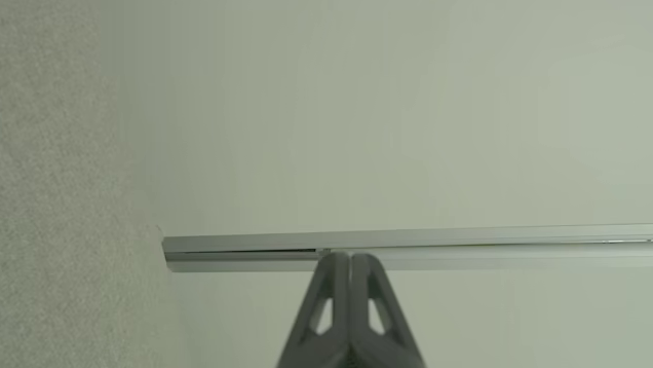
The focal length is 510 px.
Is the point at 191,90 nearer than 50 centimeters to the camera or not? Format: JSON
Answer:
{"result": false}
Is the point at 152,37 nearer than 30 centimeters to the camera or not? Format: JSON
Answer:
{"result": false}
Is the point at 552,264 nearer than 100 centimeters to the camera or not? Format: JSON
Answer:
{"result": true}
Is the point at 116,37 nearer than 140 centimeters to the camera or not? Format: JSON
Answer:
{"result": true}
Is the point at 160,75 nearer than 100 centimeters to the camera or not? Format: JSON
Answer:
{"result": true}
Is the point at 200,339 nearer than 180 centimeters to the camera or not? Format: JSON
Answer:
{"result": true}
